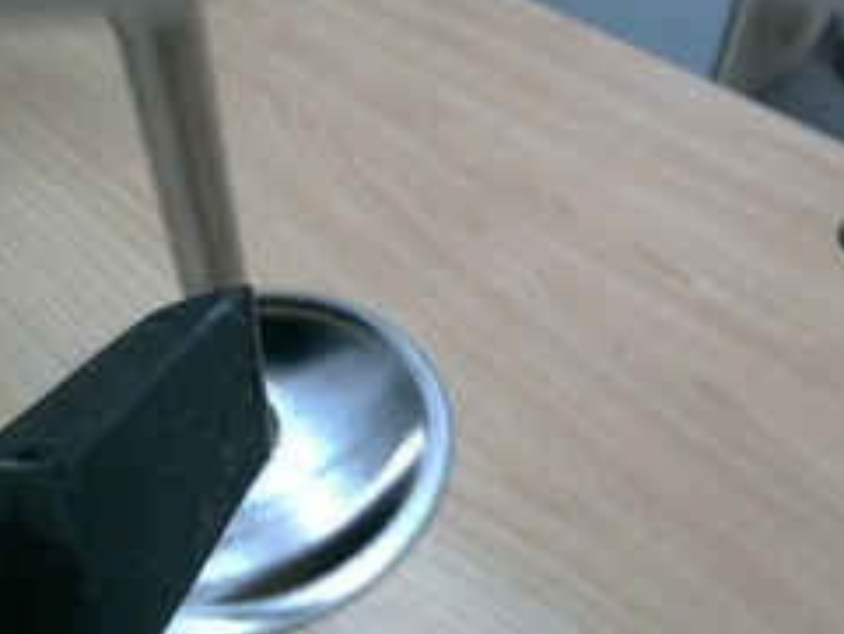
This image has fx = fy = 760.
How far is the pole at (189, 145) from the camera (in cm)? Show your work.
True size ≈ 1.8 cm
Endpoints: (148, 156), (222, 137)
Size in pixels = √((222 − 148)² + (156 − 137)²) = 76 px
Depth = focal length × true size ÷ size in pixels = 760 × 1.8 ÷ 76 = 18.0 cm
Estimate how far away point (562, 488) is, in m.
0.281
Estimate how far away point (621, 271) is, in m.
0.374
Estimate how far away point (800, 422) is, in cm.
31.8
